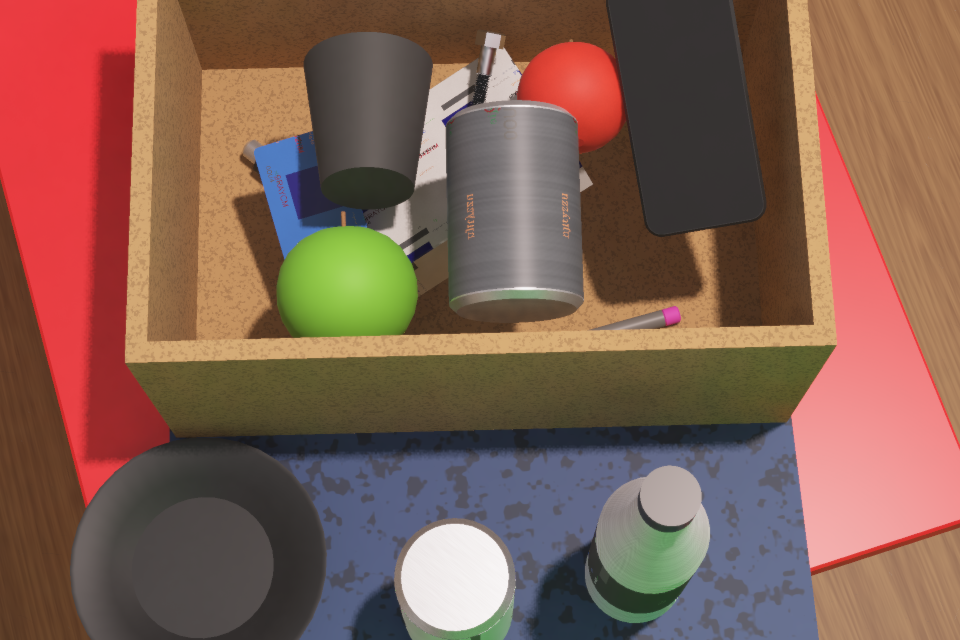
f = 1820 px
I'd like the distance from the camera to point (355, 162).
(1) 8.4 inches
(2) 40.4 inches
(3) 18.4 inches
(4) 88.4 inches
(2)
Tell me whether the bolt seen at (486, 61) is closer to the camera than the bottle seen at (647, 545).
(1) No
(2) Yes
(1)
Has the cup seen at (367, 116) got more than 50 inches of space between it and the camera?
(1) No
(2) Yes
(1)
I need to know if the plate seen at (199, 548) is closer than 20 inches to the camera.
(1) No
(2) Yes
(1)
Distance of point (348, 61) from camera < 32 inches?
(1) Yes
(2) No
(2)
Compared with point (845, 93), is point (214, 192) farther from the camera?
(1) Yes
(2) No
(2)
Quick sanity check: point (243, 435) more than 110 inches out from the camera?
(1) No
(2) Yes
(1)
